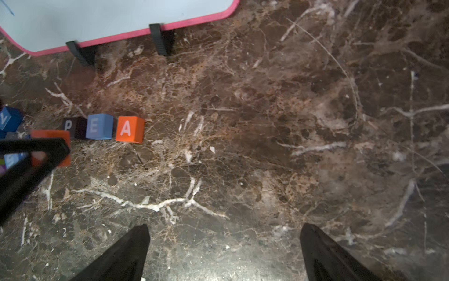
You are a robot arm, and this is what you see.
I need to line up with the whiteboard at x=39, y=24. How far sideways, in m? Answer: Close to 0.249 meters left.
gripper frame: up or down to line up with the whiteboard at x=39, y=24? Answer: It's up in the gripper's frame.
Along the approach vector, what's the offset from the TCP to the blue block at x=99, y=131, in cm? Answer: 13.0 centimeters.
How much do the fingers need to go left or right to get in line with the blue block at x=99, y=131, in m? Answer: 0.165 meters left, more or less.
